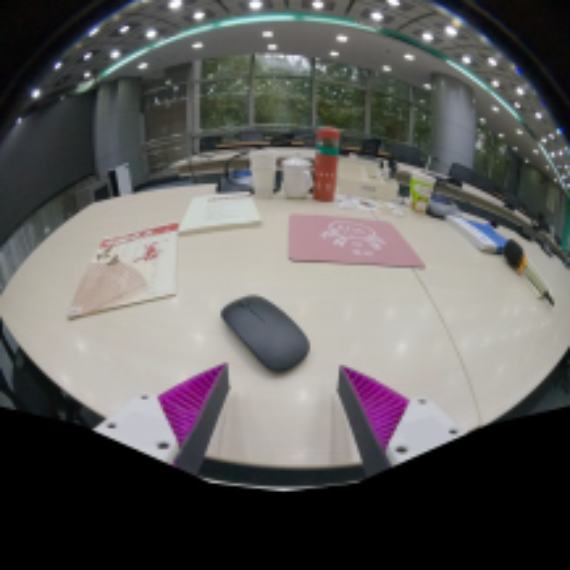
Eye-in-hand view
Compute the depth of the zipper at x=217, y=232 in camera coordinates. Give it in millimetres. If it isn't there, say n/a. n/a
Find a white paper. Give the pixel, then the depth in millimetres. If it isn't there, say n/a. x=219, y=214, 515 millimeters
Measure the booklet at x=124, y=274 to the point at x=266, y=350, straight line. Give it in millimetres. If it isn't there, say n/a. 294 millimeters
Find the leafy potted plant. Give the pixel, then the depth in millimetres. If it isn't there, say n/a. n/a
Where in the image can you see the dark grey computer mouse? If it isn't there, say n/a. x=263, y=332
